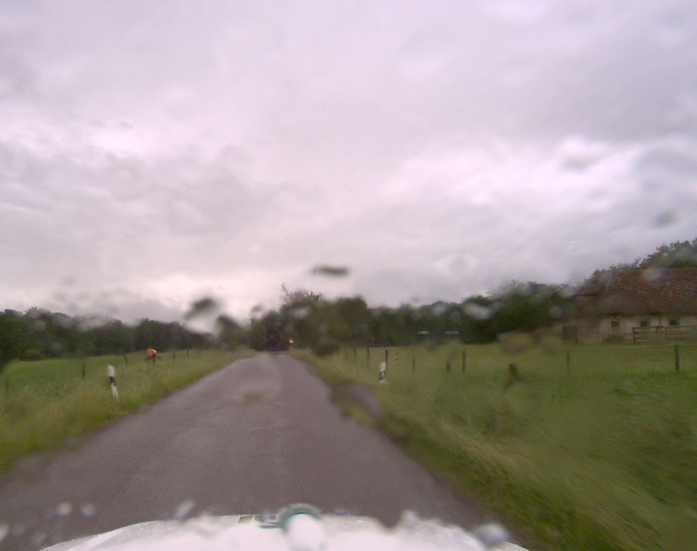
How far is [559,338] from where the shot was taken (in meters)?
58.4

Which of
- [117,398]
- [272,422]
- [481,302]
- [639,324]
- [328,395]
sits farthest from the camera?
[481,302]

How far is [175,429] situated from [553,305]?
70493mm

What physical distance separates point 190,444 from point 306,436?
182cm

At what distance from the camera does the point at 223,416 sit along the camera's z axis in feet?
29.5

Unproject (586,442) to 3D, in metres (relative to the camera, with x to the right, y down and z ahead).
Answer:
(2.32, 1.68, 5.02)

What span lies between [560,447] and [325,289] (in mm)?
50092

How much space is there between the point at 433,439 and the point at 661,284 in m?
57.2

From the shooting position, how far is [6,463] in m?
5.35

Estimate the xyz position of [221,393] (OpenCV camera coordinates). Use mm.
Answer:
(-3756, 3368, 12980)

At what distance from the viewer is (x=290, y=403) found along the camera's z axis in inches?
428

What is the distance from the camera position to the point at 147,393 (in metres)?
12.1

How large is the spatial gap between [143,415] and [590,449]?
8.24 m

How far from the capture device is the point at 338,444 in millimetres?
6754

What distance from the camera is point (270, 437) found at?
23.1 feet

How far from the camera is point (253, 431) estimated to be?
740 centimetres

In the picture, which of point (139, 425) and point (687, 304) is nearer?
point (139, 425)

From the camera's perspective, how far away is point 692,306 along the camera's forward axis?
52.6 metres

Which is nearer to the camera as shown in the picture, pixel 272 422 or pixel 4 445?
pixel 4 445

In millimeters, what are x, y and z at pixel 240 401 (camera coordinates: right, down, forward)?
(-2720, 3076, 11143)

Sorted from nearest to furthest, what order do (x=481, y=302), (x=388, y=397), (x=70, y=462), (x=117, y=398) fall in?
(x=70, y=462)
(x=388, y=397)
(x=117, y=398)
(x=481, y=302)

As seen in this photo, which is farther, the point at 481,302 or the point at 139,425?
the point at 481,302

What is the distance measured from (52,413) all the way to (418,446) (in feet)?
21.0
